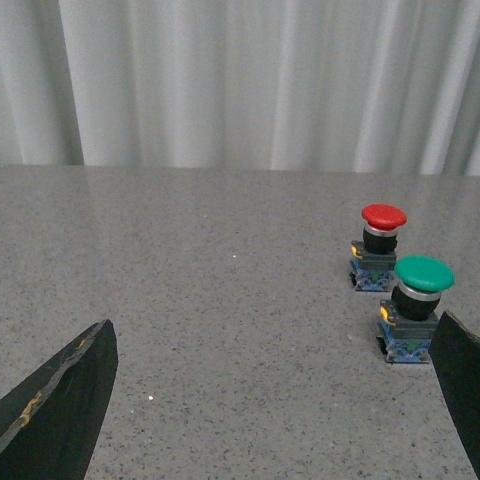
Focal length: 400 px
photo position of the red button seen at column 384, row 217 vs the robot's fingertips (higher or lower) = higher
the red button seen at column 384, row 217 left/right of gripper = right
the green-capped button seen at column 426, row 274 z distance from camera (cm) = 27
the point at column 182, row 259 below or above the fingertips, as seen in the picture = above
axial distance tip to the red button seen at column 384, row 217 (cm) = 23
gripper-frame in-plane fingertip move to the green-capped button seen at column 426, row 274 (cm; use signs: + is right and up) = 12, -8
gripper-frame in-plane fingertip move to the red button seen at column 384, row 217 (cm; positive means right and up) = 12, -8
